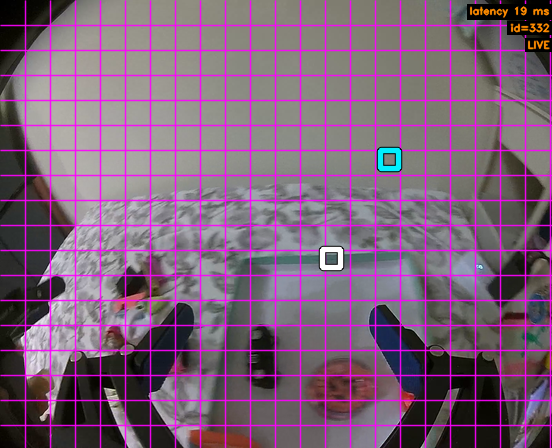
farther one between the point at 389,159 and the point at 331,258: The point at 389,159.
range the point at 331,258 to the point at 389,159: 10.3 inches.
